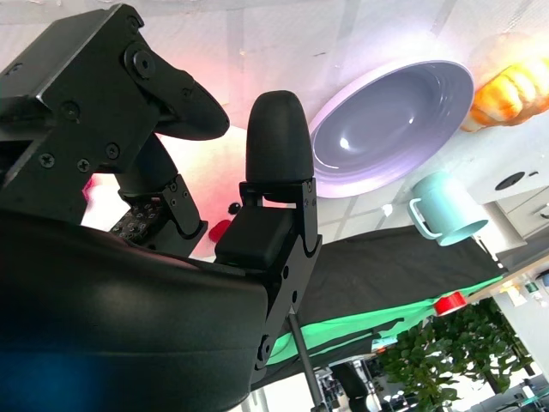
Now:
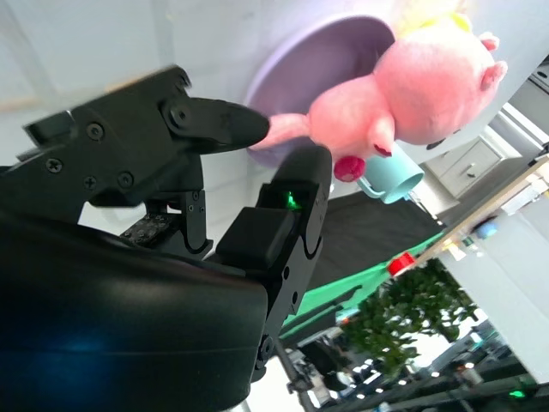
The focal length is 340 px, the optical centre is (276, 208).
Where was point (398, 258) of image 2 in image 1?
[448, 297]
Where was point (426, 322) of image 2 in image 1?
[472, 364]
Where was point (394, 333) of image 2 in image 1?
[433, 369]
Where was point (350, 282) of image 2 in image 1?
[392, 314]
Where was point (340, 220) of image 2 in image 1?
[390, 247]
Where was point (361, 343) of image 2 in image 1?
[395, 373]
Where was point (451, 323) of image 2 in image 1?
[501, 371]
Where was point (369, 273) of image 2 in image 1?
[414, 307]
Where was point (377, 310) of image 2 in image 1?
[417, 341]
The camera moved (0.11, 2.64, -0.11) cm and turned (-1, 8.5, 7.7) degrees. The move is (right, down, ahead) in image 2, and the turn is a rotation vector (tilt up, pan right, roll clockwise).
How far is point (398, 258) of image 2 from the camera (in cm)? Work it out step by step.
Match in image 1: (448, 297)
Lens distortion: small
Corrected for the turn = (448, 297) rotated by (1, -8.5, -7.7) degrees = (397, 266)
Parallax in y = 266 − 258 = 8 px, too small to triangulate
Estimated depth ≈ 110.8 cm
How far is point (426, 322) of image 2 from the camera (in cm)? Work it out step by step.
Match in image 1: (472, 364)
Lens distortion: small
Corrected for the turn = (472, 364) rotated by (1, -8.5, -7.7) degrees = (425, 324)
Parallax in y = 324 − 322 = 2 px, too small to triangulate
Estimated depth ≈ 381.5 cm
